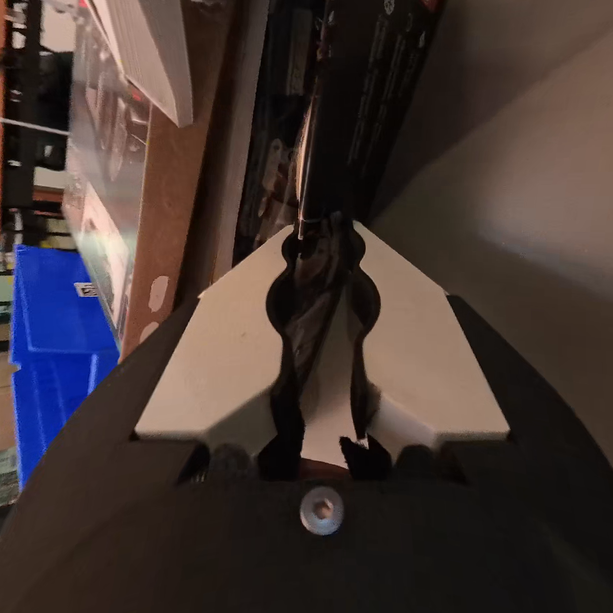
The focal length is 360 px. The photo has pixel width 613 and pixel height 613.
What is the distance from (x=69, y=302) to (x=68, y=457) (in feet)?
1.518

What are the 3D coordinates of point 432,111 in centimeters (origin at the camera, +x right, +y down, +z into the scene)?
(5.5, -8.5, 14.1)

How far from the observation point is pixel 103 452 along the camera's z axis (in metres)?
0.065

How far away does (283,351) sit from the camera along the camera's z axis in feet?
0.264

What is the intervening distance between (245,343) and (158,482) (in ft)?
0.101

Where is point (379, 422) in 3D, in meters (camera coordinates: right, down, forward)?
(0.015, 0.022, 0.073)

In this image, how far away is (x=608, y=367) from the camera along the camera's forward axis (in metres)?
0.108

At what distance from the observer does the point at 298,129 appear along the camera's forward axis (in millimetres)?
120

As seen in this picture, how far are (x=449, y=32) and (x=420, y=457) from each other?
161mm

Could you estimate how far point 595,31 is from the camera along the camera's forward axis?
98 mm

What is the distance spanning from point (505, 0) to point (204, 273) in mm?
157

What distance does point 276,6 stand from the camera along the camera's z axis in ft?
0.346

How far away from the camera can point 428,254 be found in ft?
0.493

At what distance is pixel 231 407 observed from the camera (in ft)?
0.230

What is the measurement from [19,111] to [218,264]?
1758 mm

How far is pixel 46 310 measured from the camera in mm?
423

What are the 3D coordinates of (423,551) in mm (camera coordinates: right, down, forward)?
(15, 31, 49)

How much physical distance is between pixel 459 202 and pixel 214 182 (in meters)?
0.098
